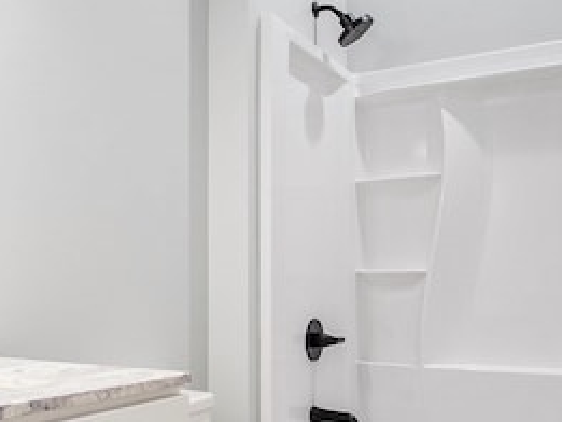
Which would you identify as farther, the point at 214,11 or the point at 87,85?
the point at 214,11

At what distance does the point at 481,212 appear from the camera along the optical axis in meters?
2.90

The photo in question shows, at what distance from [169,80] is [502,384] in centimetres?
173

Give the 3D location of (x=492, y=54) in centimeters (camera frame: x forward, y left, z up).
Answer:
(288, -82, 60)

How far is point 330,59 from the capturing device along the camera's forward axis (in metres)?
2.86

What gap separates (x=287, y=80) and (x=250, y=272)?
0.71 m

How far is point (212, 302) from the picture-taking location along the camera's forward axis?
2.32 metres

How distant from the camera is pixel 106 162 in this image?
1.95 m

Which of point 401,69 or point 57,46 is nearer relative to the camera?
point 57,46

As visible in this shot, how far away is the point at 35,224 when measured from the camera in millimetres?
1687

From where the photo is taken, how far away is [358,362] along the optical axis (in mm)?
3003

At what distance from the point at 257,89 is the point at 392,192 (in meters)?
0.93

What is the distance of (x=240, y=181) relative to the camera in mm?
2326

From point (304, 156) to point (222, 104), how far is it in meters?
0.41

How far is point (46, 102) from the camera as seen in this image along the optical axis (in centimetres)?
176

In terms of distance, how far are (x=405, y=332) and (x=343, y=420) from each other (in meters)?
0.57

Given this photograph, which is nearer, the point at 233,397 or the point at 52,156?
the point at 52,156

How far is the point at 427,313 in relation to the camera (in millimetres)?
2902

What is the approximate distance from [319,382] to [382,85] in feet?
4.29

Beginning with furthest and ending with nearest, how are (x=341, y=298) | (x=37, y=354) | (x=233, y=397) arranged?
(x=341, y=298) → (x=233, y=397) → (x=37, y=354)

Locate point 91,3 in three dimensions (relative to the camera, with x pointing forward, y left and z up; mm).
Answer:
(1961, 537, 575)

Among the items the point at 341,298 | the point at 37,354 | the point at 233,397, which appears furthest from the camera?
the point at 341,298

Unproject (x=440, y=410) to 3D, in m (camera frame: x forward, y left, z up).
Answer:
(2.82, -0.66, -0.83)
